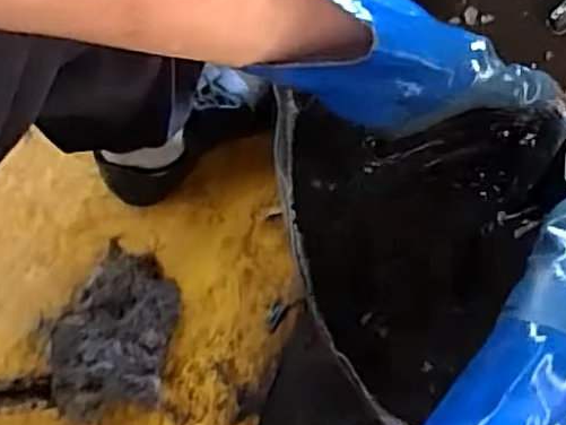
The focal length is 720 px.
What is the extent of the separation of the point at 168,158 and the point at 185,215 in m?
0.101

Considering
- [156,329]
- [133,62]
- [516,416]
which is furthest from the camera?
[156,329]

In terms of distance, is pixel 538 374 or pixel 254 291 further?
pixel 254 291

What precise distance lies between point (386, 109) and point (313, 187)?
0.096 metres

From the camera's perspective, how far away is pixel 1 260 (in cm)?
90.7

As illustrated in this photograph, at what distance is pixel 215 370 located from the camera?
0.849m

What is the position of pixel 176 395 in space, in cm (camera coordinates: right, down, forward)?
(-11.3, 20.3, 84.7)

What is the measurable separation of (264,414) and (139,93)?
0.429 meters

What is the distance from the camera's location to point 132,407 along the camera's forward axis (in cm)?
84.5

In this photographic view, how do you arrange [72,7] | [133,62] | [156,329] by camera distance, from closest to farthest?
[72,7] < [133,62] < [156,329]

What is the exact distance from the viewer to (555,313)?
0.333m

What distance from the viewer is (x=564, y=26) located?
50.9cm

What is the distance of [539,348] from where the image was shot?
0.321 metres

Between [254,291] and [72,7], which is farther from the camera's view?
[254,291]

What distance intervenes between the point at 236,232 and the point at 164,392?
195mm

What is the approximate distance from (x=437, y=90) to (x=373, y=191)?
0.358ft

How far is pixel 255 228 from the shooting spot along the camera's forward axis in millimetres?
878

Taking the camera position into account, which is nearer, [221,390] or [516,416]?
[516,416]

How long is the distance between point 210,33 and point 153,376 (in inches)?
20.48

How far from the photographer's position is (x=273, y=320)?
85.0 centimetres

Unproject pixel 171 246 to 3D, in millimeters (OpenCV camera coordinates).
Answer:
(-126, 40, 890)

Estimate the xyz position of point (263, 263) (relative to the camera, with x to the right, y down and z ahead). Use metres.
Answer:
(-0.019, 0.060, 0.867)

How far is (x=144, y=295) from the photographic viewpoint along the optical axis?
2.786 ft
